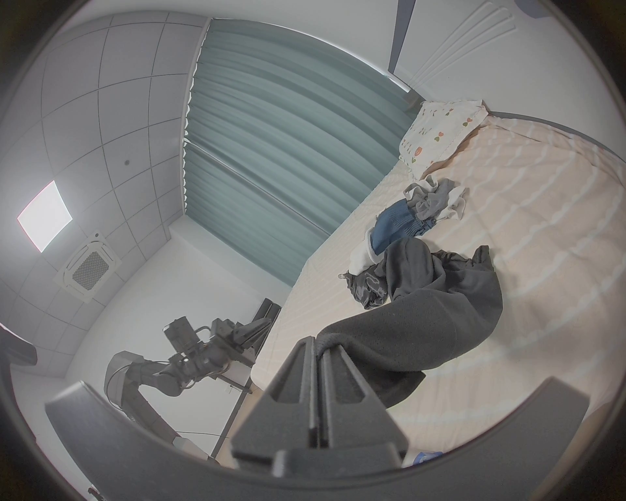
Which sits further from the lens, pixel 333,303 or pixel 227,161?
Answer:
pixel 227,161
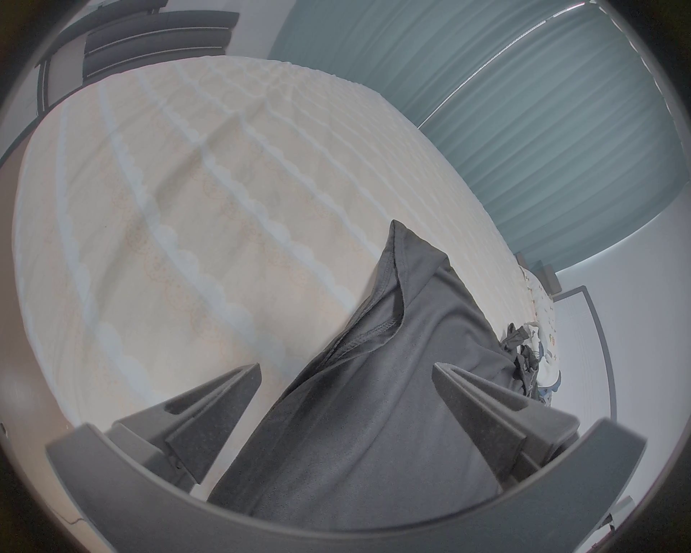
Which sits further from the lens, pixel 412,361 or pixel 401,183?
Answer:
pixel 401,183
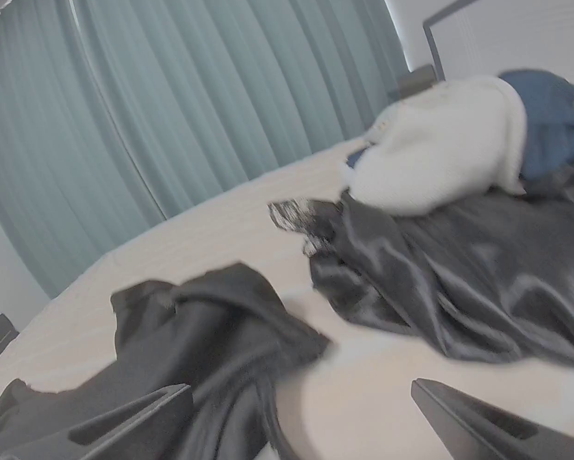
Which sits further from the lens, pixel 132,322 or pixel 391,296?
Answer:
pixel 132,322
